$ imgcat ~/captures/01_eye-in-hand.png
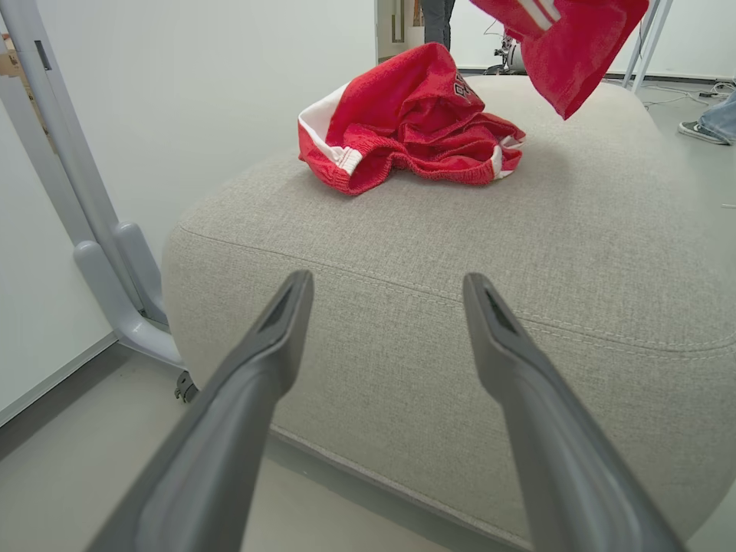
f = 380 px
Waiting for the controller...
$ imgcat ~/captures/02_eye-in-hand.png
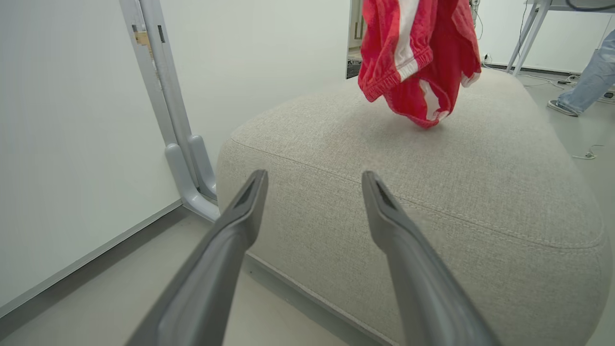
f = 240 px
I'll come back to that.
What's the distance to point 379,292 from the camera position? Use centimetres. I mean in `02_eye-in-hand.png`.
28.9 cm
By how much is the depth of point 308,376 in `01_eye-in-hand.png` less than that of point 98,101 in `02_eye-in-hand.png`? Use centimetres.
10.6 cm
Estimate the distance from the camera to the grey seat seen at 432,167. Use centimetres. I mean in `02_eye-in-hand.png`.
27.7 cm
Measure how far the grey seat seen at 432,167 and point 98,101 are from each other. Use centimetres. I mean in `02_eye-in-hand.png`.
59.2 cm
